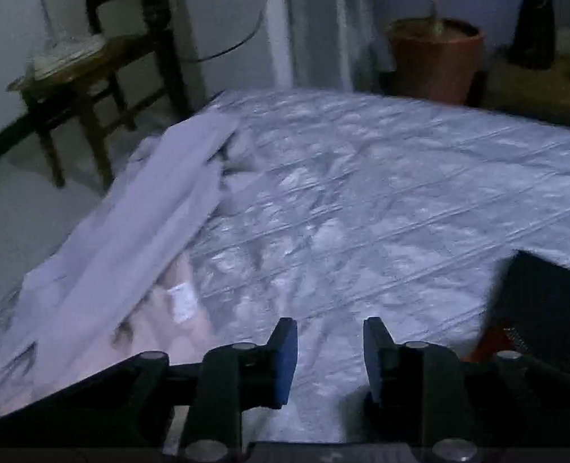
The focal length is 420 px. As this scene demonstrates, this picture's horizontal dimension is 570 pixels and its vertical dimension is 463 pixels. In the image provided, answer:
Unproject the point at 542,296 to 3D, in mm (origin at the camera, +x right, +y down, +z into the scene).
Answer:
(175, 43, 255)

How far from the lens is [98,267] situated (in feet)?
0.905

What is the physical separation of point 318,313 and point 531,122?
35.4cm

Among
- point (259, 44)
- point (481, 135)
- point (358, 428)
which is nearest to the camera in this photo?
point (358, 428)

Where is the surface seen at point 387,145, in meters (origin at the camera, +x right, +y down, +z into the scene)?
(0.107, -0.091, 0.440)

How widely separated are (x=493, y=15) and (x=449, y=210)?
0.888 m

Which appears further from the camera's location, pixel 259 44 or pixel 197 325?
pixel 259 44

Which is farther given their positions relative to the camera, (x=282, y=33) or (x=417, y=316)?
(x=282, y=33)

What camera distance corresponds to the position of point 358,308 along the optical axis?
30.1 cm

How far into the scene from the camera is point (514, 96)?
758mm

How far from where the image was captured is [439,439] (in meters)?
0.060

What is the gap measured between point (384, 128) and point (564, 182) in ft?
0.678

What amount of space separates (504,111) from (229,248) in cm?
69.7

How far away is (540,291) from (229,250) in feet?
0.820

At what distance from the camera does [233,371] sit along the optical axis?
8.8 centimetres

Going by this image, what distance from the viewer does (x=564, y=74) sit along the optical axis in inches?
31.70

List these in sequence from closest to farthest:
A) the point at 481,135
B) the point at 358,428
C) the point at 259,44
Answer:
the point at 358,428
the point at 481,135
the point at 259,44

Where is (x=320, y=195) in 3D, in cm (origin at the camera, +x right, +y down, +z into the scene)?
(3.3, -3.4, 40.2)

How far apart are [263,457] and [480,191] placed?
358 mm

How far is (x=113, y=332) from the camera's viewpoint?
0.252 metres

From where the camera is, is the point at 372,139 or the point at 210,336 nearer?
the point at 210,336

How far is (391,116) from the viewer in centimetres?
48.6

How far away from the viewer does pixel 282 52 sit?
939mm
